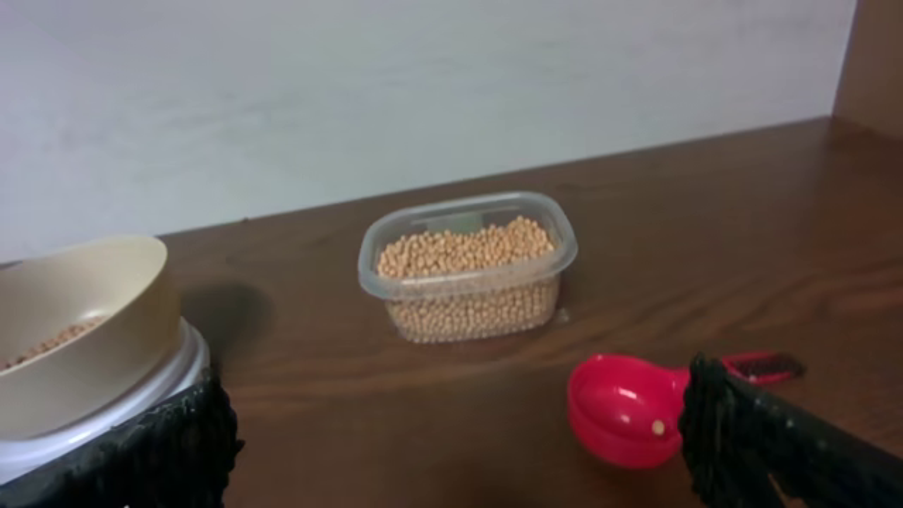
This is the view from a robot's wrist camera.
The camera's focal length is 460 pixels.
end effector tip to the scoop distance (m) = 0.22
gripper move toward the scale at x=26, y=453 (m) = 0.25 left, then 0.15 down, then 0.13 forward
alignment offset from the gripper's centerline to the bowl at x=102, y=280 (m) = 0.29 left, then 0.11 down
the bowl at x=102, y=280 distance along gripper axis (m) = 0.26
